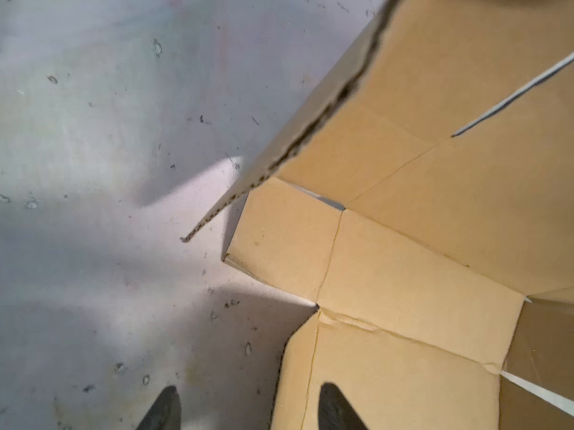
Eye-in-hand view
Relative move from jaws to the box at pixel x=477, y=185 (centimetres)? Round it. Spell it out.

right: ten centimetres, up: four centimetres and forward: six centimetres

